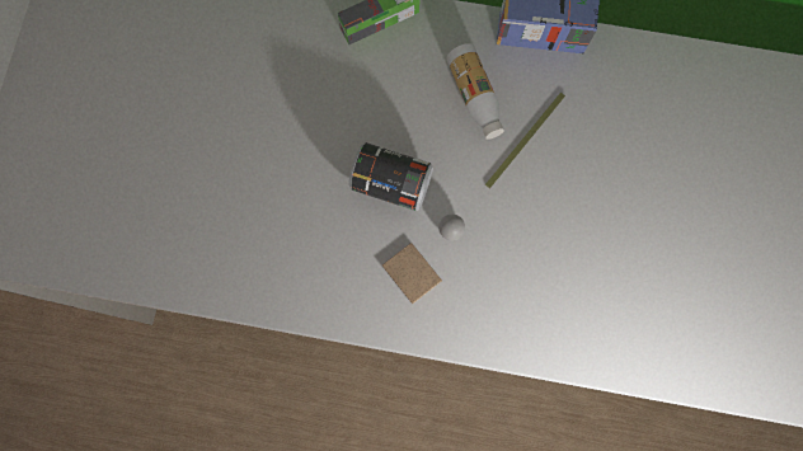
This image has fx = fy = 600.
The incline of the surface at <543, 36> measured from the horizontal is 90 deg.
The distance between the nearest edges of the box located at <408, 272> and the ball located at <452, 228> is 41 mm.
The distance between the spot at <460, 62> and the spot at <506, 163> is 169 mm.
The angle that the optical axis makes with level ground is 75 deg.
